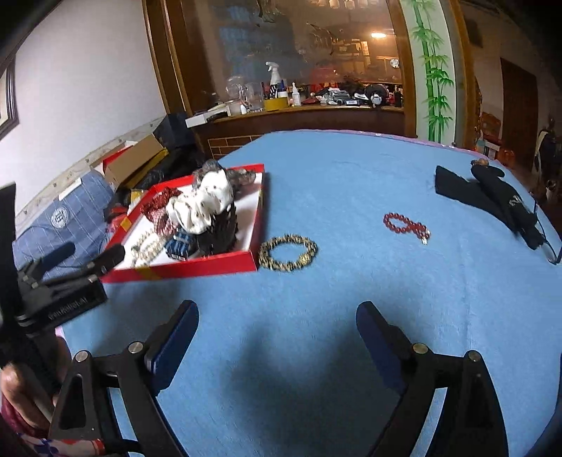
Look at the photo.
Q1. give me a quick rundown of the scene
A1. A blue-topped table fills most of the view, with a red-edged white box of beaded items and two beaded pieces lying loose on it. Black gripper jaws reach in from the bottom edge, and another black device is at the left with a hand near it. Behind the table there's a cluttered wooden counter and a green bamboo design on the wall.

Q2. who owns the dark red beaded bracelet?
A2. Can't tell who owns it from a photo.

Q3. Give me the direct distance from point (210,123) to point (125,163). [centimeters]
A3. 53.0

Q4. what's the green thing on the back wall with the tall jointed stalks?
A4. It's a picture or decoration of bamboo.

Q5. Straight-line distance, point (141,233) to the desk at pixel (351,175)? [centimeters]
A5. 40.0

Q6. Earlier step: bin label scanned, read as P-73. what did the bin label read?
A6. P-73

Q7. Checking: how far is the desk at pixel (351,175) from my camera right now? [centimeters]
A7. 37.2

